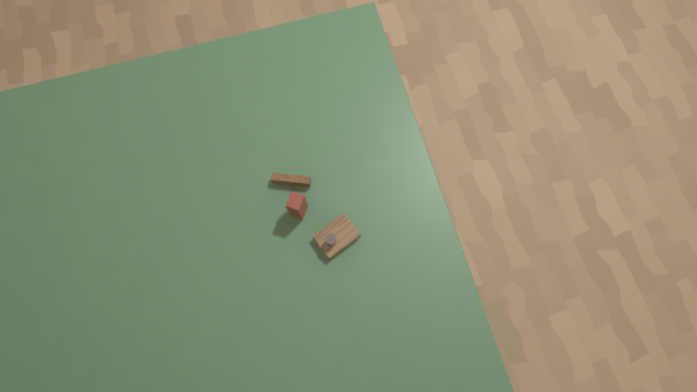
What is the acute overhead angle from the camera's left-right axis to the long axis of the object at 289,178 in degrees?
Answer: 7
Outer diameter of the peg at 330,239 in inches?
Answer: 0.6
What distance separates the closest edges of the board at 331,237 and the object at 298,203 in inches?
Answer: 1.3
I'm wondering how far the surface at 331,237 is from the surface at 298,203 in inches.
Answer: 2.9
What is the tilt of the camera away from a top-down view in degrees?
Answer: 17
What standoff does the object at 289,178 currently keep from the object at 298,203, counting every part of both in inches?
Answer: 1.1
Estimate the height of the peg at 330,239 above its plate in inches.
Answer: 0.7
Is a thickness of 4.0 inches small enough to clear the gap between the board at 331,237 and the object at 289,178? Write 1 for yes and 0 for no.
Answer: 0
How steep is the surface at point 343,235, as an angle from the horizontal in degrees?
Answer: 0
